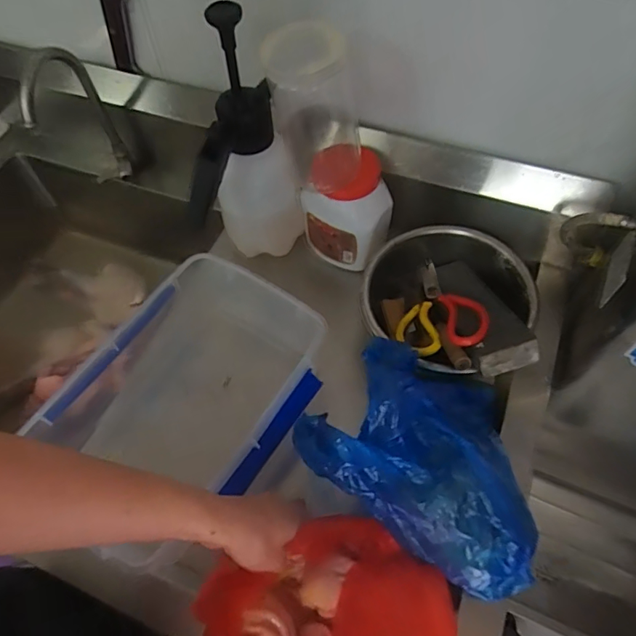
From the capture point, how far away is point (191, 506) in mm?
417

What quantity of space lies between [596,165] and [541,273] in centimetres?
17.2

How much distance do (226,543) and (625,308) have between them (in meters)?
0.489

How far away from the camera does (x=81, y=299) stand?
3.448 feet

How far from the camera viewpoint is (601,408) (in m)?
0.907

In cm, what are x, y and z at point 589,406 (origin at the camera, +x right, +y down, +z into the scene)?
(49.7, 16.2, 91.3)

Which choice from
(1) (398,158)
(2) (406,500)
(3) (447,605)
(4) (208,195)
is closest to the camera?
(2) (406,500)

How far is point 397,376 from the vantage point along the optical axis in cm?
51.0

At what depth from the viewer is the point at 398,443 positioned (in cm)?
49.4

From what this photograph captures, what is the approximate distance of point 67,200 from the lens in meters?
1.111

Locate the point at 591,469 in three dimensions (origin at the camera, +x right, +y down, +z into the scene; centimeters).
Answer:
(50.6, 28.0, 92.6)

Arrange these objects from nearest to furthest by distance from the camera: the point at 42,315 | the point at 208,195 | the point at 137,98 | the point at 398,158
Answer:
the point at 208,195 → the point at 398,158 → the point at 137,98 → the point at 42,315

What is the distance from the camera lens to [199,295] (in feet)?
2.433

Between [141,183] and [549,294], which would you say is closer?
[549,294]

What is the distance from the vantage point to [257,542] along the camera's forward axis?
1.511 ft

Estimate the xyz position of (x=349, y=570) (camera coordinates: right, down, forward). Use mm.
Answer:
(34, 273, 541)

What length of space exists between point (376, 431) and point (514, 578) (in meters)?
0.210

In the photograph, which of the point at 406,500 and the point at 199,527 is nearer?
the point at 199,527

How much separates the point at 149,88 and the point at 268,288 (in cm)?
42.9

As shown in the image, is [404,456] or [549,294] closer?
[404,456]

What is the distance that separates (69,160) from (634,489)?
1272mm

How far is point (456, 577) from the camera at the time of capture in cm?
49.6

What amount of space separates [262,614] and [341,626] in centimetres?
8.1
